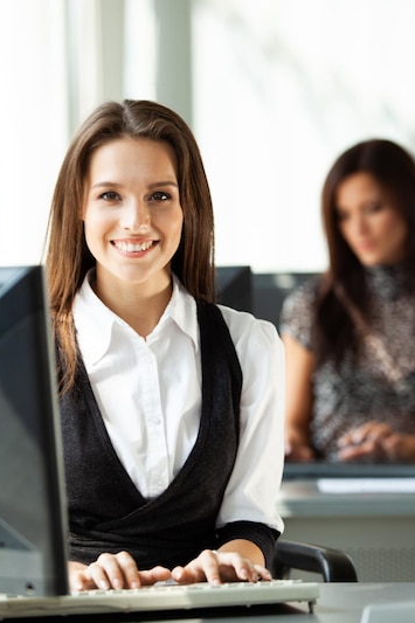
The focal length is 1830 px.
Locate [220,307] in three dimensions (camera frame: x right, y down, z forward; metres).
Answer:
(0.02, -0.01, 3.10)

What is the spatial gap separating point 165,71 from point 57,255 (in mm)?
4423

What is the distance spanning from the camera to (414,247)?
16.3 ft

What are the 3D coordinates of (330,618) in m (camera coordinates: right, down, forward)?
(0.15, 0.39, 2.31)

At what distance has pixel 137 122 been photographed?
9.90 feet

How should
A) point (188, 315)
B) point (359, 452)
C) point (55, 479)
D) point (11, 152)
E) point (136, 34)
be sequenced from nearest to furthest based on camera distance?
point (55, 479)
point (188, 315)
point (359, 452)
point (11, 152)
point (136, 34)

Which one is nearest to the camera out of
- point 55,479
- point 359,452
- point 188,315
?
point 55,479

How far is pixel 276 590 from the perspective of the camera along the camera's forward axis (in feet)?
7.61

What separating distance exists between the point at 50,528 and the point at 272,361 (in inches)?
40.5

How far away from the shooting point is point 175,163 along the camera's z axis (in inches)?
120

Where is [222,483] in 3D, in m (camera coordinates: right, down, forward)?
(0.02, 0.27, 2.88)

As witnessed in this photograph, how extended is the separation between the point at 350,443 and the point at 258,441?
1.67 metres

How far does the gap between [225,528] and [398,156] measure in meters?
2.34

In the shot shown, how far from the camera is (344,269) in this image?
495 centimetres

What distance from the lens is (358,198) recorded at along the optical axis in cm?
495

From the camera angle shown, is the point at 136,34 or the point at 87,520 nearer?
the point at 87,520

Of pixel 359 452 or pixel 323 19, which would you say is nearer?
pixel 359 452

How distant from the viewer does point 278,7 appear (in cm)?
739

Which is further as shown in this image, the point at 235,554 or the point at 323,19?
the point at 323,19

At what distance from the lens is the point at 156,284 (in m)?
3.02

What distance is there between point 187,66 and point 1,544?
5516mm

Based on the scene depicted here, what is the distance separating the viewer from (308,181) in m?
7.40

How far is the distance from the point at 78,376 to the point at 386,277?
2180 millimetres
